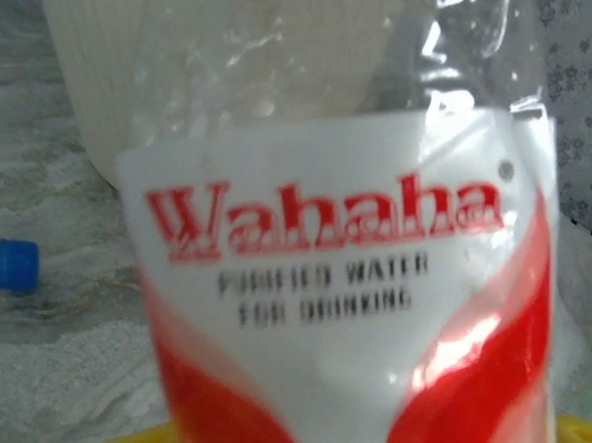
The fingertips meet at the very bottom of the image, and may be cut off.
How far are the gripper fingertips from the blue cap at pixel (15, 264)? [inches] 10.4 inches
Q: in the end effector's frame, how should the end effector translate to align with the Wahaha bottle at pixel (347, 341)? [inches] 0.1 inches left / 1.6 inches up
please estimate depth for the Wahaha bottle at pixel (347, 341)
[inches] 2.1 inches
